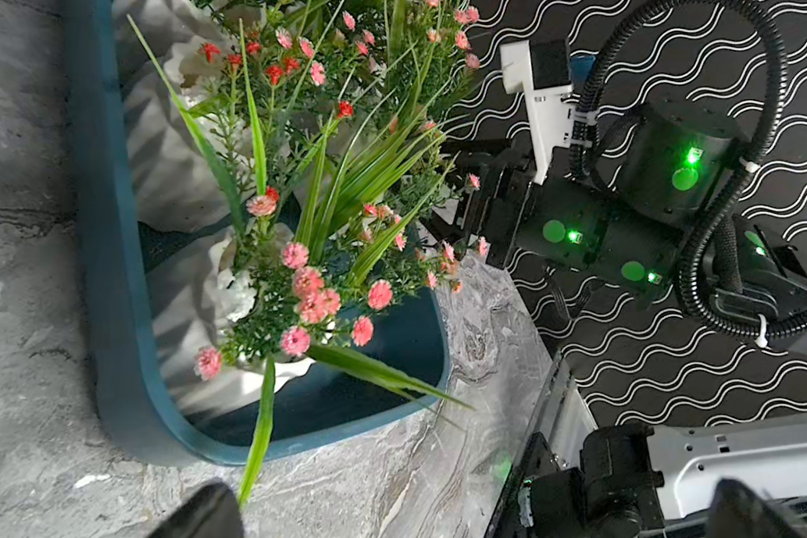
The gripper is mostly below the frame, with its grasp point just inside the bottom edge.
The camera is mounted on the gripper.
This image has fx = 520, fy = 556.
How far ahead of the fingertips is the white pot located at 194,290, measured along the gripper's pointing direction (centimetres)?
About 15.1 cm.
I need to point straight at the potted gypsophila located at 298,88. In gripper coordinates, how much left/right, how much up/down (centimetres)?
Left: 8.8 cm, up: 2.5 cm.
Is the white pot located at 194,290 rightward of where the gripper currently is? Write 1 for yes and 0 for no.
0
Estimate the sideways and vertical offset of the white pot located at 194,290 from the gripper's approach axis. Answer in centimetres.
Left: 13.8 cm, down: 5.7 cm.
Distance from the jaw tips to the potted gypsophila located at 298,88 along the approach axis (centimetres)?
About 19.5 cm.
